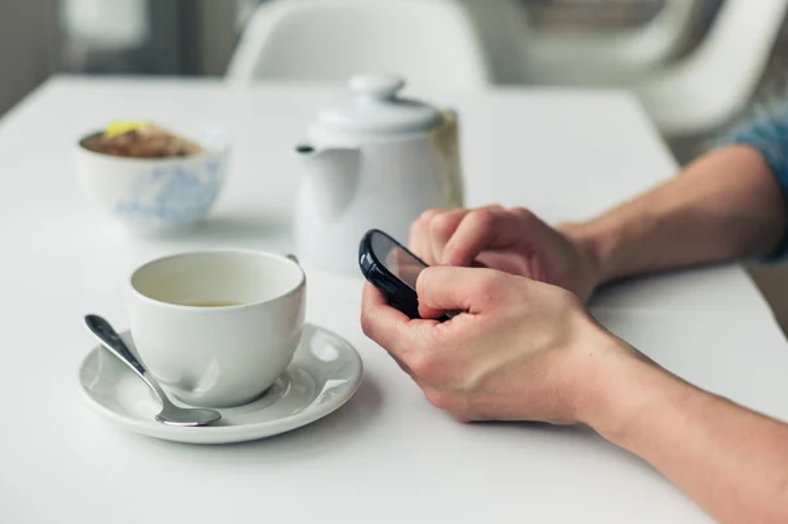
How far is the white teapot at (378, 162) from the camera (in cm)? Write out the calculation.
Edge pixels: (355, 75), (355, 275)
Physical span ≈ 16.3 cm
Apparent span = 275 - 75 = 200 px
Focal length ≈ 1100 px
Depth = focal length * physical span / apparent span = 1100 * 16.3 / 200 = 89.7 cm
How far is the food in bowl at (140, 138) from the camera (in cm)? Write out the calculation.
Edge pixels: (81, 144), (199, 145)
Physical span ≈ 10.8 cm
Apparent span = sqrt((199 - 81)^2 + (145 - 144)^2) = 118 px
Depth = focal length * physical span / apparent span = 1100 * 10.8 / 118 = 100.7 cm
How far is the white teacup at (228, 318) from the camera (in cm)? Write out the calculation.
Edge pixels: (129, 327), (303, 327)
Physical span ≈ 9.9 cm
Apparent span = 303 - 129 = 174 px
Depth = focal length * physical span / apparent span = 1100 * 9.9 / 174 = 62.6 cm
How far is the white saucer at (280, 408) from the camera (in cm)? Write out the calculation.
Edge pixels: (81, 394), (363, 365)
Physical span ≈ 16.9 cm
Apparent span = sqrt((363 - 81)^2 + (394 - 365)^2) = 283 px
Depth = focal length * physical span / apparent span = 1100 * 16.9 / 283 = 65.7 cm
